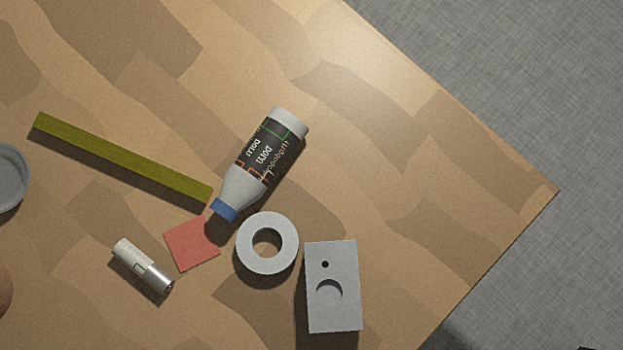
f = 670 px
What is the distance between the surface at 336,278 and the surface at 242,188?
around 13.2 centimeters
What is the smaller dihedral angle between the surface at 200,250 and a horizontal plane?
around 0 deg
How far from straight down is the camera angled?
around 10 deg
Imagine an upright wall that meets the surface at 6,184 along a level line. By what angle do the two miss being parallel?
around 90 deg
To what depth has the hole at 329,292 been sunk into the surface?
around 0.6 centimeters
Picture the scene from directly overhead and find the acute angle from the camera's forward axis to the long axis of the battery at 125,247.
around 48 deg
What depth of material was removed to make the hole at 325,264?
around 1.2 centimeters
